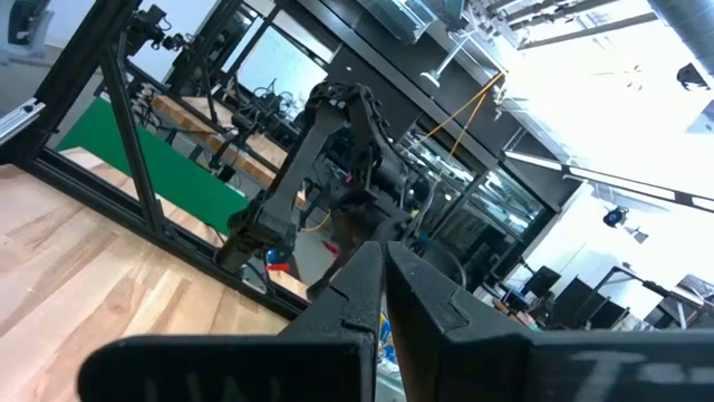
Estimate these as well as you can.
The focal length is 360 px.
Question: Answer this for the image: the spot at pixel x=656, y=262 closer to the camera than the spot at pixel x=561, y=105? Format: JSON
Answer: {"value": false}

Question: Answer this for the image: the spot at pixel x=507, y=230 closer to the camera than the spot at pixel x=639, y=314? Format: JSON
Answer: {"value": false}

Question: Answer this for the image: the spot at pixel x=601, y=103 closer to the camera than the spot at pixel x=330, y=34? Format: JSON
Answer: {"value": true}

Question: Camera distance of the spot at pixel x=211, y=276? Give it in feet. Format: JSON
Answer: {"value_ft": 2.2}

